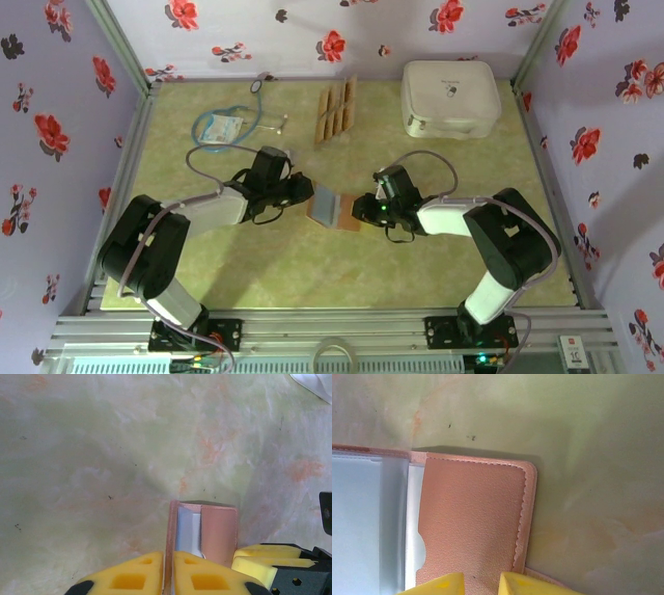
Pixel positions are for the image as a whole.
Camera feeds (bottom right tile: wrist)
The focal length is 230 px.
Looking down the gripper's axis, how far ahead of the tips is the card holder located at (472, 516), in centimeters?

About 1.8 cm, forward only.

